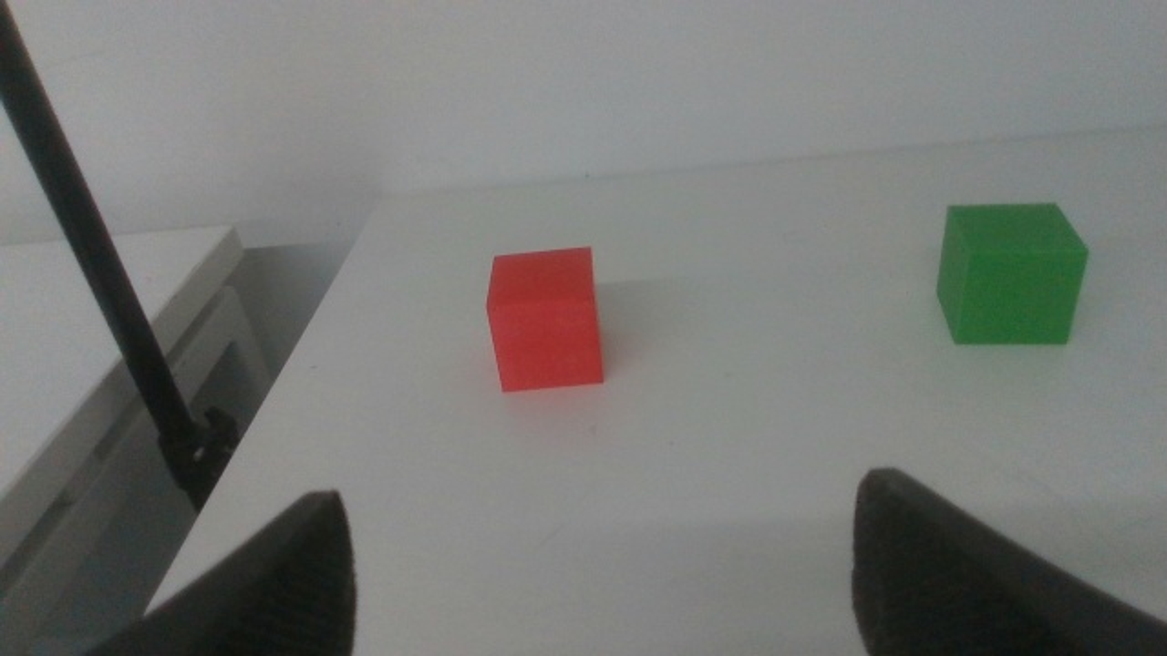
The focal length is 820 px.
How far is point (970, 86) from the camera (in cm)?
59.3
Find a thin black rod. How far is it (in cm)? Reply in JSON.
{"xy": [101, 274], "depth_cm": 42.5}
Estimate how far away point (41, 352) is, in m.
0.49
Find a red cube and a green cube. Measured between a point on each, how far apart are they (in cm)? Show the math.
Red cube: pixel (549, 317), depth ~ 39.7 cm
Green cube: pixel (1012, 272), depth ~ 38.5 cm
Offset in the image plane ~ 21.6 cm
Depth offset = 39.7 - 38.5 = 1.2 cm
Straight-line distance = sqrt(offset in the image plane**2 + depth offset**2) = sqrt(21.6**2 + 1.2**2) = 21.6 cm
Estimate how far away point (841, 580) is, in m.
0.29
